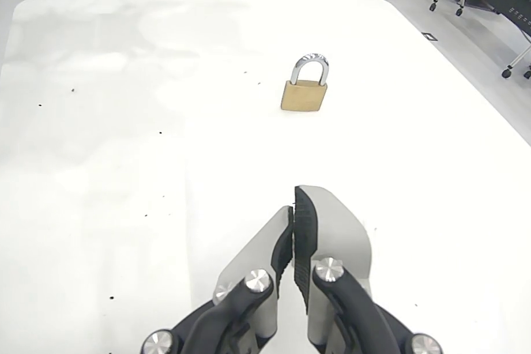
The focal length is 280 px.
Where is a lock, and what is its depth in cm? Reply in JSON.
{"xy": [301, 95], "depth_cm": 29.5}
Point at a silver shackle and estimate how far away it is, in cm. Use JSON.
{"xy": [314, 57], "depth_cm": 26.4}
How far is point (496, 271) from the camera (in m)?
0.25
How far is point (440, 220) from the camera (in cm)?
26.5
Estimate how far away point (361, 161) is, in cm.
28.7
